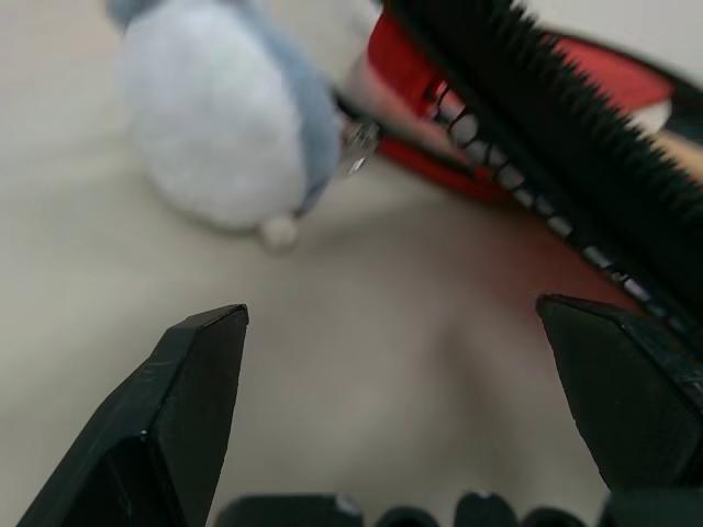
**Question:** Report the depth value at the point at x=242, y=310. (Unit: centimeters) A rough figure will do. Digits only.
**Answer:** 10

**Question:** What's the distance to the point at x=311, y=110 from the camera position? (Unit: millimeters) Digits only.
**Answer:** 144

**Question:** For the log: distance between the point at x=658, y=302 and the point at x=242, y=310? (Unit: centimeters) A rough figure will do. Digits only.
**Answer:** 10

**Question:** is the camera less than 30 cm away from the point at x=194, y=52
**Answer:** yep

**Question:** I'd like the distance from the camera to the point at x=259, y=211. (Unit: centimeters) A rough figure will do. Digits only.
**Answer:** 16

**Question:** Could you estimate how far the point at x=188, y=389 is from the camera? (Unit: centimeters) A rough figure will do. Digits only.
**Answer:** 7

